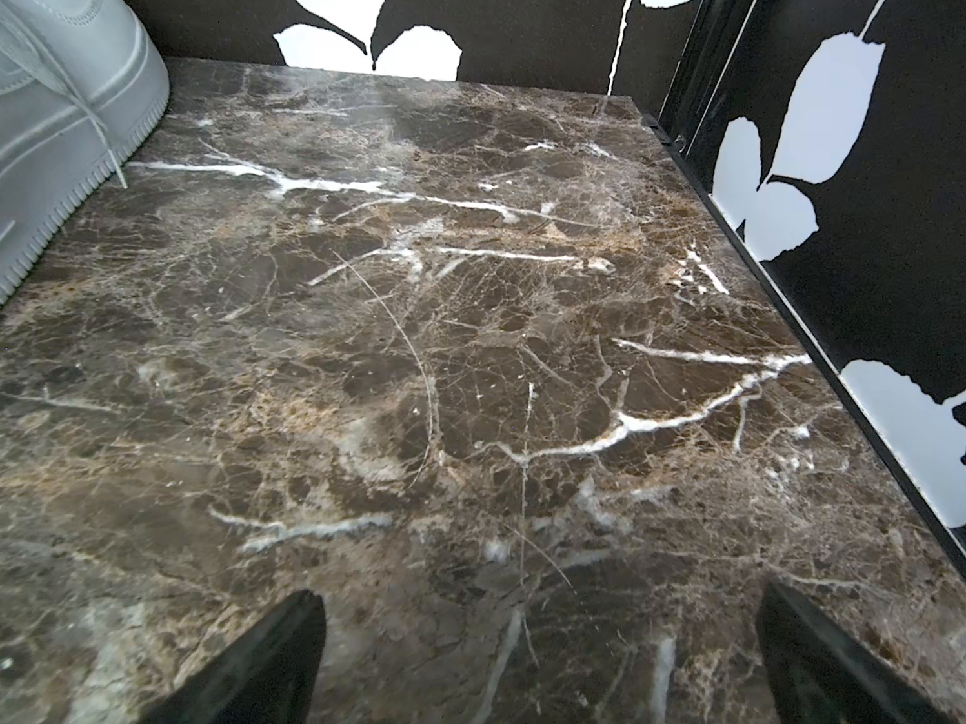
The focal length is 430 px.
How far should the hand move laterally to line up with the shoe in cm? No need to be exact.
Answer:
left: 22
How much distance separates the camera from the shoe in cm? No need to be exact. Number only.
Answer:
19
